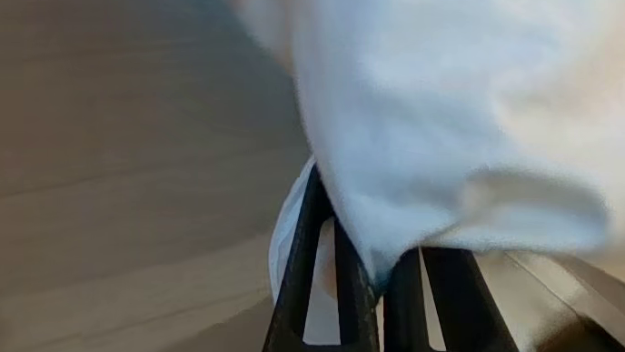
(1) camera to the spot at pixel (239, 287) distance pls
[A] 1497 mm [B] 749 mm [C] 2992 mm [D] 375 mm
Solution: [B] 749 mm
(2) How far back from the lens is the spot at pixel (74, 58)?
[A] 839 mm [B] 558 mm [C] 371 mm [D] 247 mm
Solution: [A] 839 mm
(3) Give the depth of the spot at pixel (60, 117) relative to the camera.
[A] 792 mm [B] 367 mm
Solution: [A] 792 mm
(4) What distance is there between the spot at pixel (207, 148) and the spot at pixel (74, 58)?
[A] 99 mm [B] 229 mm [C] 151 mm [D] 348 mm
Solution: [B] 229 mm
